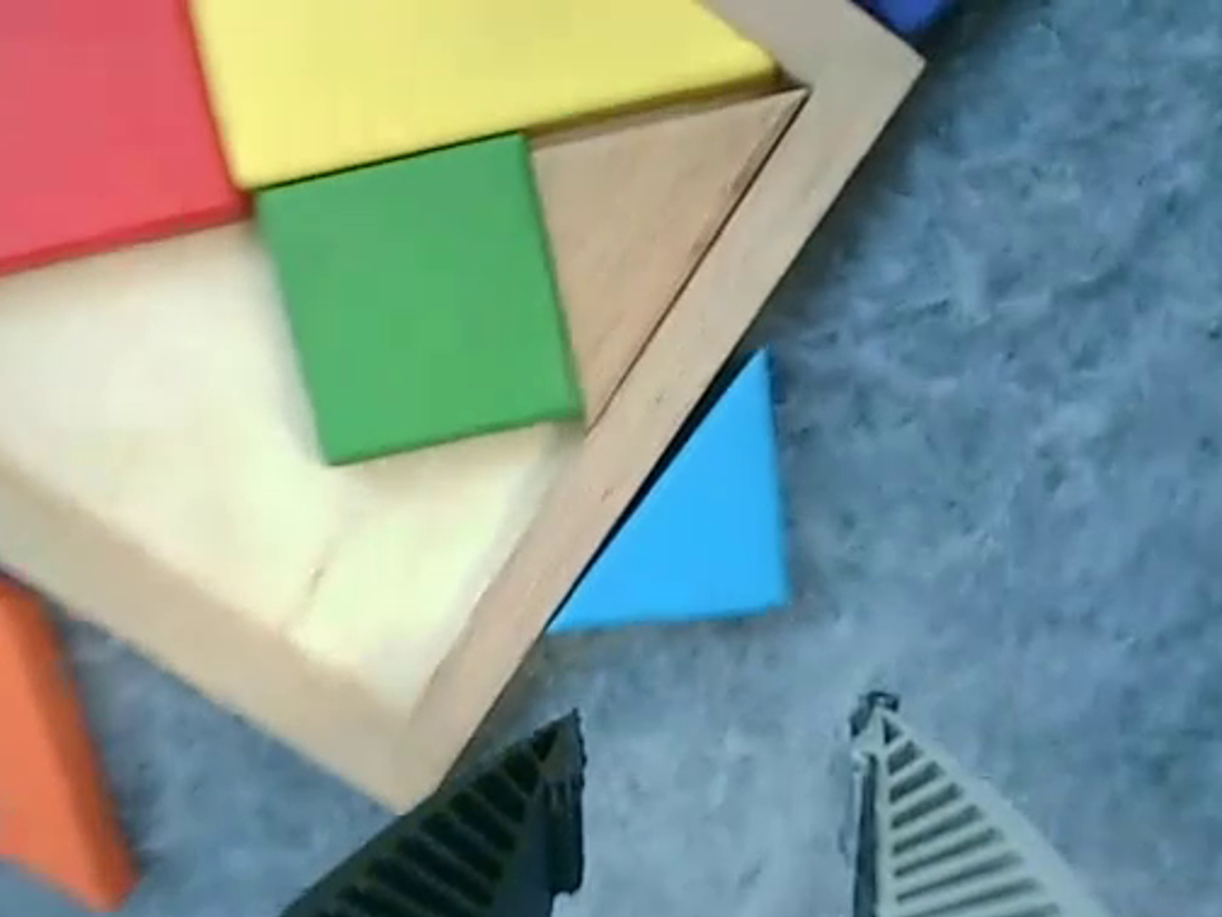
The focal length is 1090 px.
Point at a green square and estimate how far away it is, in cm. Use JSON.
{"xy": [420, 289], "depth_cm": 14.5}
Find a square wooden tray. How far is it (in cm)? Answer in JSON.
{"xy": [818, 146], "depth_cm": 13.7}
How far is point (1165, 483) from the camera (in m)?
0.15
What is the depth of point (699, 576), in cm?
15.1
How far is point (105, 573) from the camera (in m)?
0.16
